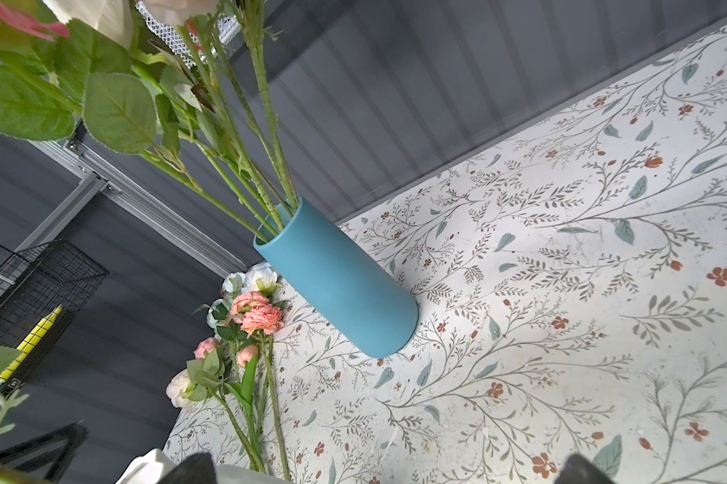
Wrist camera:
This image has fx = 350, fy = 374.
Input: If they were matching objects, which would take up fewer pixels in this wrist-camera shot, the pink bloom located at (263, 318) or the blue vase?
Output: The pink bloom
Input: If the pink bloom were moved to exactly where the blue vase is, would it look smaller in the photo?
Output: No
